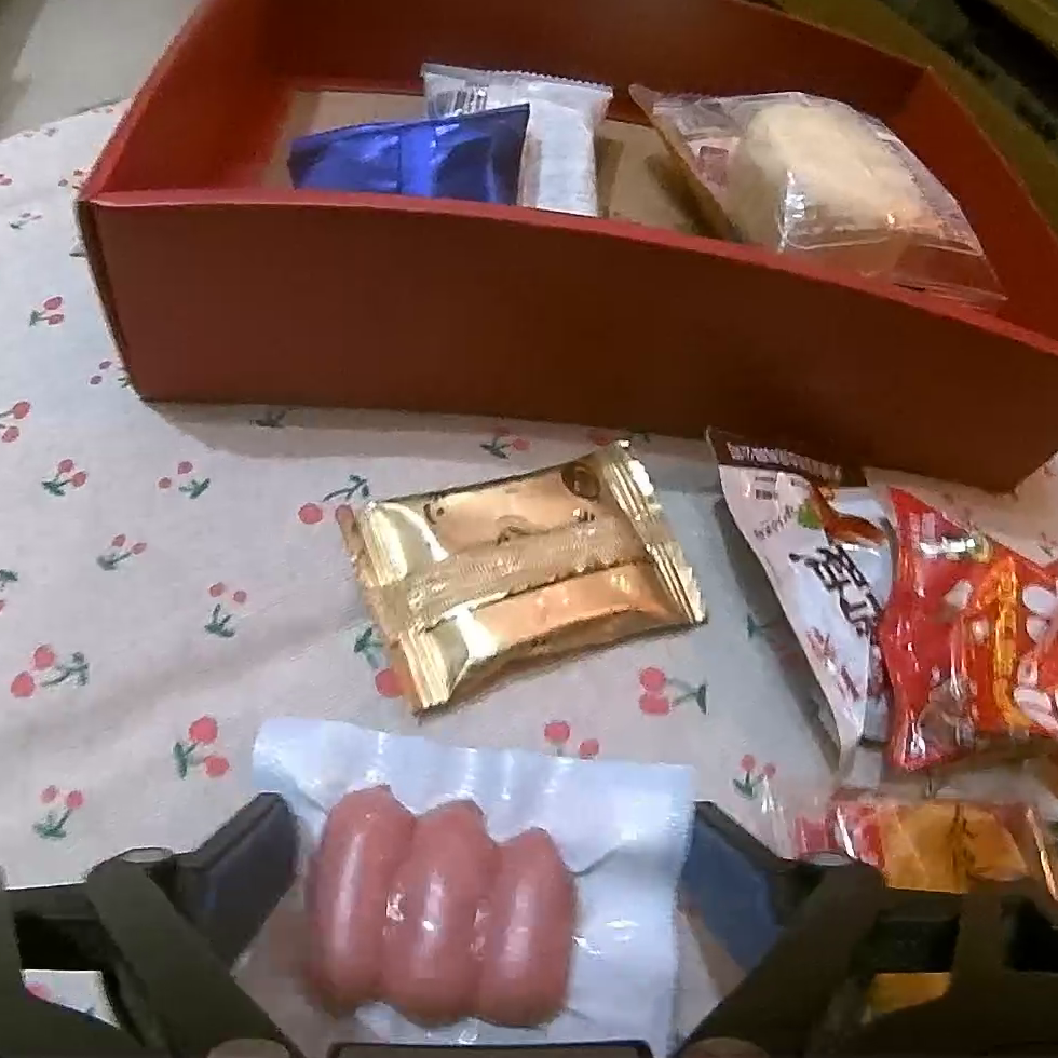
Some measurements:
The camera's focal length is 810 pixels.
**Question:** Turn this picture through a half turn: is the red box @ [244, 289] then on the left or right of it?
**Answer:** right

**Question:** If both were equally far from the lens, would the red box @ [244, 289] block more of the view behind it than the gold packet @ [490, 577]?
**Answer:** yes

